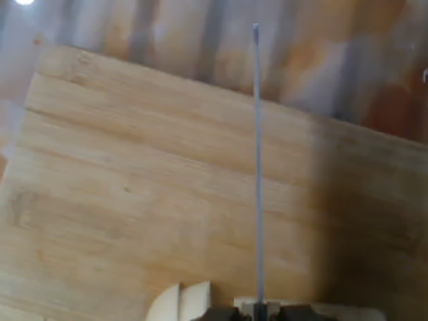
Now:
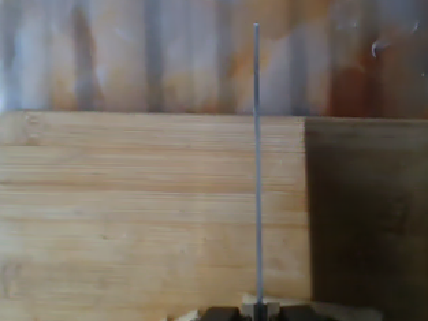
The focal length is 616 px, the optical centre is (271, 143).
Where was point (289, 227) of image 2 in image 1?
[306, 224]
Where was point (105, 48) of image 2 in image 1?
[168, 8]
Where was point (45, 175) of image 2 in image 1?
[83, 115]
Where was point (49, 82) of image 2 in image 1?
[105, 26]
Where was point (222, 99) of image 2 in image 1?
[269, 85]
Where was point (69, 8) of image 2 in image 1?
out of view
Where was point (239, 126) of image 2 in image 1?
[281, 116]
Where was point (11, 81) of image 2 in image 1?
[69, 16]
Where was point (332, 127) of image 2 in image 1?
[370, 139]
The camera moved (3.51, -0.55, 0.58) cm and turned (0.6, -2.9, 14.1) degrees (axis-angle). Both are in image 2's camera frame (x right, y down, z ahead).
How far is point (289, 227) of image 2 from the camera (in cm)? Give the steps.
Match in image 1: (306, 224)
Lens distortion: small
Without the rotation = (306, 224) rotated by (-0.6, 2.9, -14.1) degrees = (357, 216)
Disparity in x = 357 - 289 = 68 px
Pixels from centre = 357 - 271 = 86 px
Depth = (focal length * move right - pixels from centre * move ahead) / disparity = (616 * 3.51 - 86 * 0.58) / 68 = (2162.16 - 49.88) / 68 = 2112.28 / 68 = 31.1 cm
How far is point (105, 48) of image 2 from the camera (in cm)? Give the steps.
Match in image 1: (168, 8)
Lens distortion: small
Without the rotation = (168, 8) rotated by (-0.6, 2.9, -14.1) degrees = (171, 41)
Disparity in x = 171 - 105 = 66 px
Pixels from centre = 171 - 271 = -100 px
Depth = (focal length * move right - pixels from centre * move ahead) / disparity = (616 * 3.51 - (-100) * 0.58) / 66 = (2162.16 - (-58)) / 66 = 2220.16 / 66 = 33.6 cm
